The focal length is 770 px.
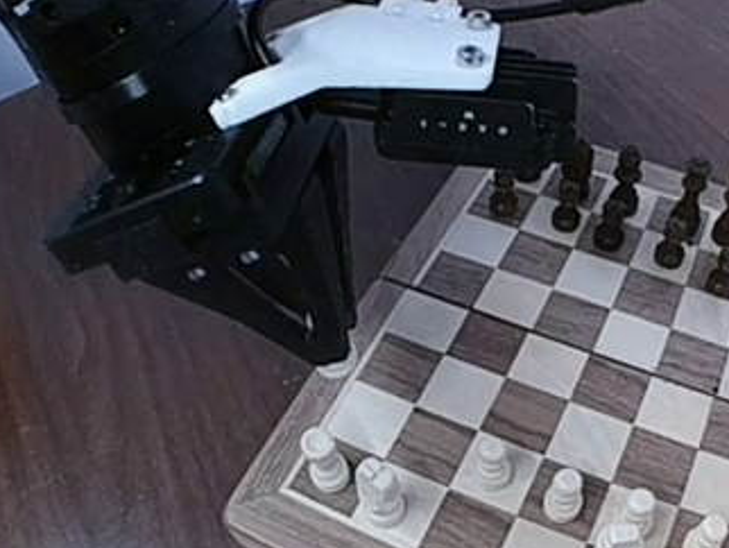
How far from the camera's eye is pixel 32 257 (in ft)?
1.52

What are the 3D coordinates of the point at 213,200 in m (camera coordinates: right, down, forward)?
(-0.037, -0.018, 0.185)

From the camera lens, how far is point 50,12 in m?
0.18

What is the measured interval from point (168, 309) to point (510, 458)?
0.694ft

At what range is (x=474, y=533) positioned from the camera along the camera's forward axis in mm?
293

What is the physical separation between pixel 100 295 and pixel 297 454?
179 mm

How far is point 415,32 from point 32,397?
0.995 ft

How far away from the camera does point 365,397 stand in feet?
1.12

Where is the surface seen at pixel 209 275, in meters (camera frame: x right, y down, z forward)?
(-0.049, 0.000, 0.239)

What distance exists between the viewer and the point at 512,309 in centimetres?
36.2

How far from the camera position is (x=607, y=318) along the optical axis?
35.3cm

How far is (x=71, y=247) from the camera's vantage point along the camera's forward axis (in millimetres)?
204

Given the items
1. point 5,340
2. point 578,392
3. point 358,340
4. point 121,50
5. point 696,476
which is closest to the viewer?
point 121,50

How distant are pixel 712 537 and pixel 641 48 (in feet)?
1.33

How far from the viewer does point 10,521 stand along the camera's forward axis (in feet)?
1.13

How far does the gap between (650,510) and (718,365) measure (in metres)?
0.10

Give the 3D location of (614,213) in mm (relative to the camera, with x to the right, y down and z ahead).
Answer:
(123, -30, 366)

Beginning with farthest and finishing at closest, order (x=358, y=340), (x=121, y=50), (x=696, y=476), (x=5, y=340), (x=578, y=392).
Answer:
(x=5, y=340), (x=358, y=340), (x=578, y=392), (x=696, y=476), (x=121, y=50)

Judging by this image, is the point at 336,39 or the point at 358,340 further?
the point at 358,340

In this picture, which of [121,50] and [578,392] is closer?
[121,50]

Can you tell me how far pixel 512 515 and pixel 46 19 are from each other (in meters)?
0.24

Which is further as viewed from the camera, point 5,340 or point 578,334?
point 5,340

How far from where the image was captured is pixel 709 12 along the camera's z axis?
0.57 metres
